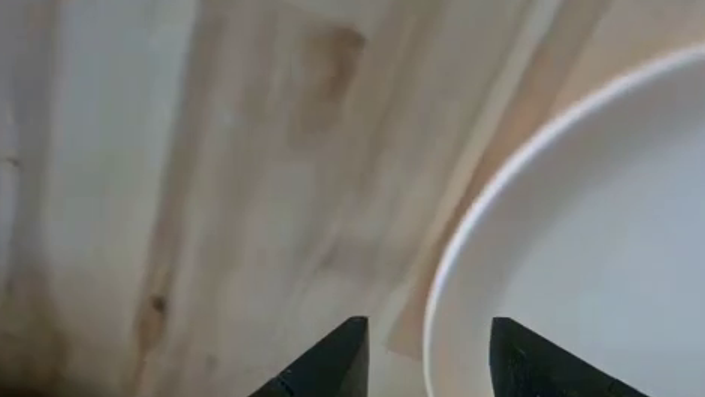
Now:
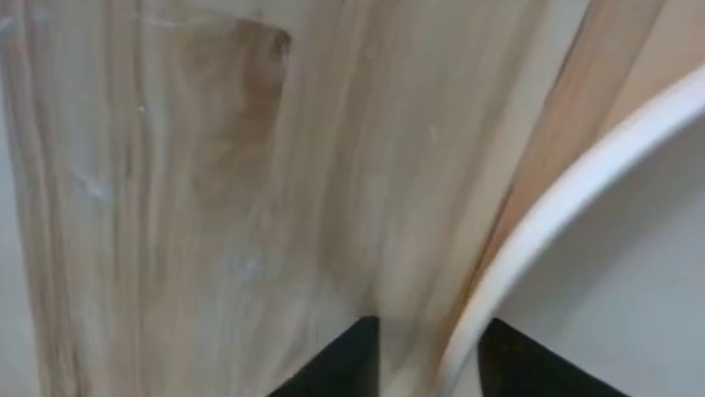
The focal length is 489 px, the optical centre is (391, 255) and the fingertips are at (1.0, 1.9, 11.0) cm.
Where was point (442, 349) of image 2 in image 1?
[436, 264]
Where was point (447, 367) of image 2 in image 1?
[439, 276]
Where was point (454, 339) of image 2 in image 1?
[445, 257]
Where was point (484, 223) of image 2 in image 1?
[465, 180]
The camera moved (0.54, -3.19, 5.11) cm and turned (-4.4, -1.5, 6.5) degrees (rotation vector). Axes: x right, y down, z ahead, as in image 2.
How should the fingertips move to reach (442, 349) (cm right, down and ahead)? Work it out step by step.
Match in image 1: (436, 264)
Lens distortion: small
Without the rotation = (436, 264) rotated by (4.4, 1.5, -6.5) degrees = (448, 221)
Parallax in y = 221 − 349 = -128 px
Pixels from centre = 221 − 255 = -34 px
Depth = (focal length × move down − pixels from centre × move ahead) ÷ parallax = (489 × (-3.19) − (-34) × 5.11) ÷ (-128) = (-1559.91 − (-173.74)) ÷ (-128) = -1386.17 ÷ (-128) = 10.8 cm
Right of the camera = (x − centre x) × depth ÷ focal length = (442 − 391) × 10.8 ÷ 489 = 1.1 cm
Down from the camera = (y − centre y) × depth ÷ focal length = (349 − 255) × 10.8 ÷ 489 = 2.1 cm
From the fingertips = (right, down, depth) − fingertips = (1.1, 2.1, 10.8) − (1.0, 1.9, 11.0) = (0.1, 0.2, -0.2) cm
Is that point where the fingertips would close? yes
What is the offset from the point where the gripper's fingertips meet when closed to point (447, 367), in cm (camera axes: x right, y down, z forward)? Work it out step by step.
Match in image 1: (439, 276)
Lens distortion: small
Without the rotation = (439, 276) rotated by (4.4, 1.5, -6.5) degrees = (452, 232)
Parallax in y = 232 − 367 = -135 px
Pixels from centre = 232 − 255 = -23 px
Depth = (focal length × move down − pixels from centre × move ahead) ÷ parallax = (489 × (-3.19) − (-23) × 5.11) ÷ (-135) = (-1559.91 − (-117.53)) ÷ (-135) = -1442.38 ÷ (-135) = 10.7 cm
Right of the camera = (x − centre x) × depth ÷ focal length = (447 − 391) × 10.7 ÷ 489 = 1.2 cm
Down from the camera = (y − centre y) × depth ÷ focal length = (367 − 255) × 10.7 ÷ 489 = 2.5 cm
From the fingertips = (right, down, depth) − fingertips = (1.2, 2.5, 10.7) − (1.0, 1.9, 11.0) = (0.2, 0.6, -0.3) cm
Is that point where the fingertips would close? yes
